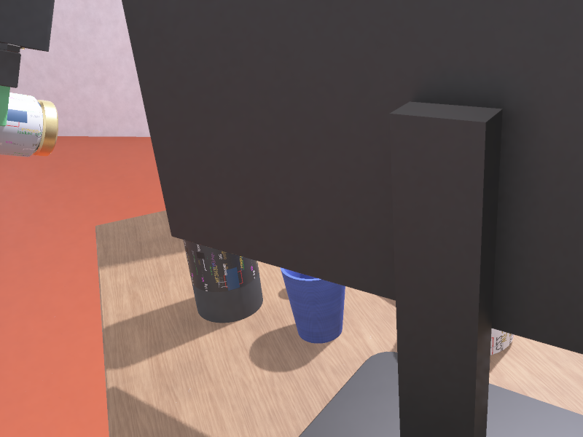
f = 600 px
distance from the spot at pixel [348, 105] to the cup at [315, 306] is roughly 253 mm
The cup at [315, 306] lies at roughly 583 mm from the camera.
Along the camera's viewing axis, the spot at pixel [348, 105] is 386 mm out.
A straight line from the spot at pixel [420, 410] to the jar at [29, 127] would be 445 mm long.
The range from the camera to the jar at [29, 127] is 589 mm.
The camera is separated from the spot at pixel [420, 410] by 421 mm.
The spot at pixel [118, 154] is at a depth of 4202 mm.
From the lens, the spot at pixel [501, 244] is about 361 mm away.
